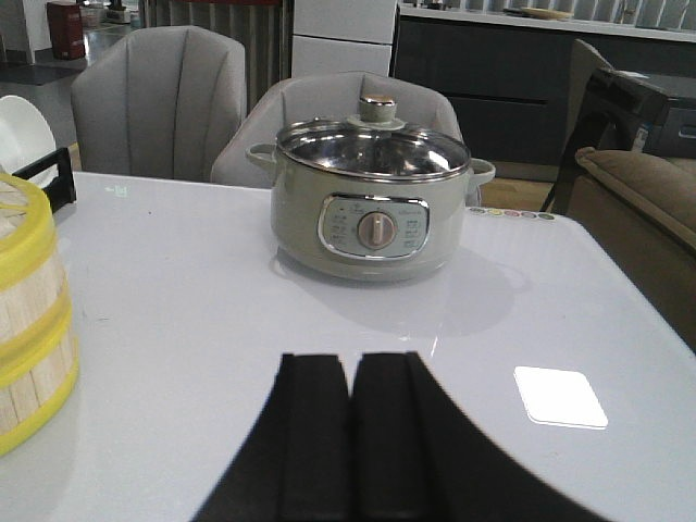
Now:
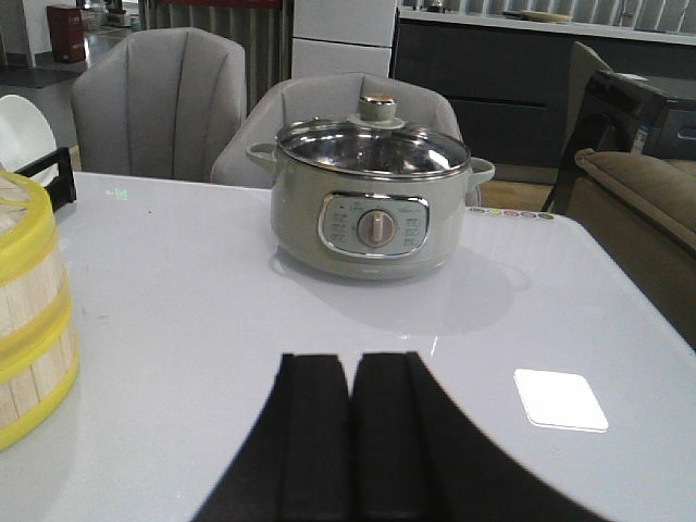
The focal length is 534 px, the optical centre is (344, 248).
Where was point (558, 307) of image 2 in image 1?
[558, 308]
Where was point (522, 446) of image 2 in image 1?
[522, 449]
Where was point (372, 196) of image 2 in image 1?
[372, 198]
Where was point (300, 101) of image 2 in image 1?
[300, 101]
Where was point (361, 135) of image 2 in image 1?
[361, 135]
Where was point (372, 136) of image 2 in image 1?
[372, 137]
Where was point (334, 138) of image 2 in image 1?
[334, 139]
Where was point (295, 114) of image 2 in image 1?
[295, 114]
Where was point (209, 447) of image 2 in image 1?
[209, 451]
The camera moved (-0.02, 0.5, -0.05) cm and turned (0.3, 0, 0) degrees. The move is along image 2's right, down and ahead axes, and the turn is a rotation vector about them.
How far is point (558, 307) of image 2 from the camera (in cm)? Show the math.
In image 1: (558, 308)
Lens distortion: small
With the camera's turn undone = (558, 308) rotated by (-0.3, 0, 0) degrees = (558, 311)
Shift in y = 311 - 307 = 4 px, too small to triangulate
Depth ~ 62.3 cm
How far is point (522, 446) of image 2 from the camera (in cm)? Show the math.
In image 1: (522, 449)
Lens distortion: small
With the camera's turn undone = (522, 449) rotated by (-0.3, 0, 0) degrees = (522, 452)
Shift in y = 452 - 446 = 6 px, too small to triangulate
Depth ~ 42.1 cm
